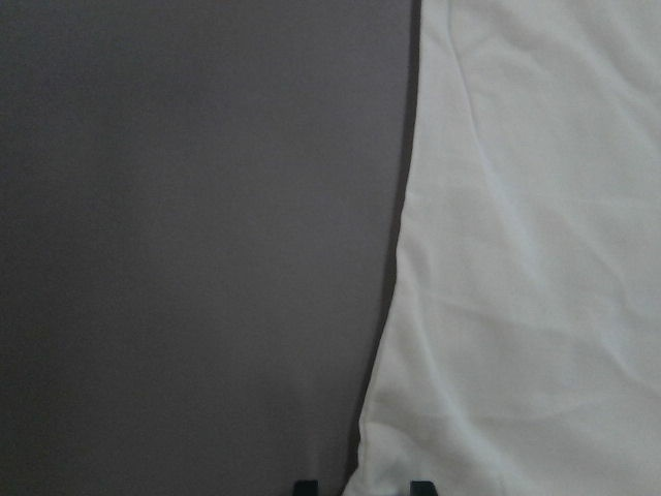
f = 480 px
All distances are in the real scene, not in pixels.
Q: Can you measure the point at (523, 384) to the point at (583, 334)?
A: 28 millimeters.
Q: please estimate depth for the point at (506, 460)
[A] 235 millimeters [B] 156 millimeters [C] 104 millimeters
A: B
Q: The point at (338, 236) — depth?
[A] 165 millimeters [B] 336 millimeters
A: A
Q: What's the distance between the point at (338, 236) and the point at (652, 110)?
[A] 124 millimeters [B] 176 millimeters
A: A
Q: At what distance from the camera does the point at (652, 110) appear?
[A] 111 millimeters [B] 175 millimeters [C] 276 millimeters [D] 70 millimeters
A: B
